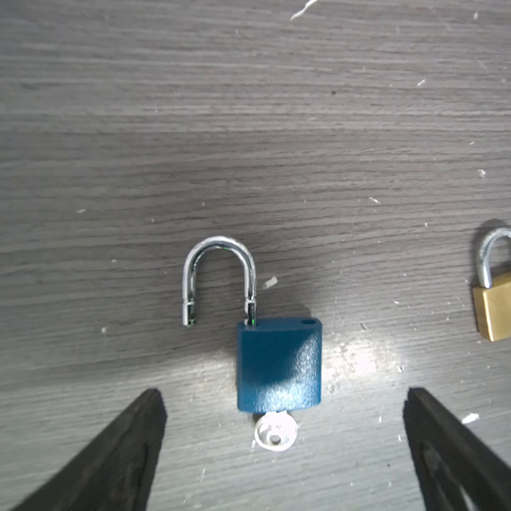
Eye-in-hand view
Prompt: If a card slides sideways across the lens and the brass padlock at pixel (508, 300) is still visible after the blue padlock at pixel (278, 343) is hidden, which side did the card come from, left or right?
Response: Left.

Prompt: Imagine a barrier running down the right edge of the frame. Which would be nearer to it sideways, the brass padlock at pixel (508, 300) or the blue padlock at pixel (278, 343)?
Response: The brass padlock.

